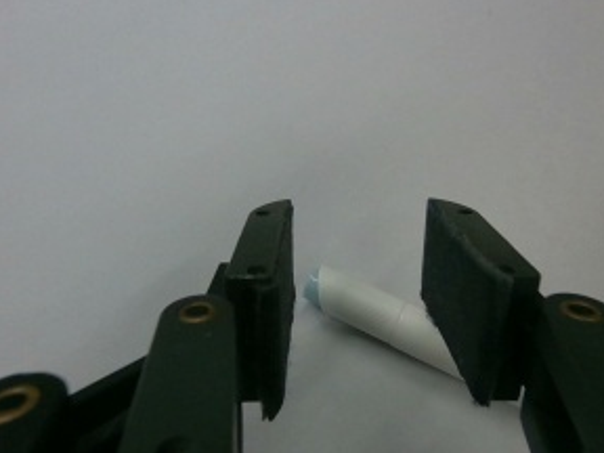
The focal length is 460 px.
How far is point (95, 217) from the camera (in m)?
0.16
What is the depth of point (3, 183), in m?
0.17
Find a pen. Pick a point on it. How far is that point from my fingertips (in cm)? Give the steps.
Where the fingertips would meet: pixel (361, 236), depth ~ 11.4 cm
Pen: pixel (372, 317), depth ~ 12.8 cm
Forward = object depth - fingertip depth = 12.8 - 11.4 = 1.4 cm
Right of the fingertips ~ 0.4 cm
Down from the fingertips ~ 2.4 cm
Straight-line distance = sqrt(forward**2 + right**2 + down**2) = sqrt(1.4**2 + 0.4**2 + 2.4**2) = 2.8 cm
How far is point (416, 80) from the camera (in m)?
0.20
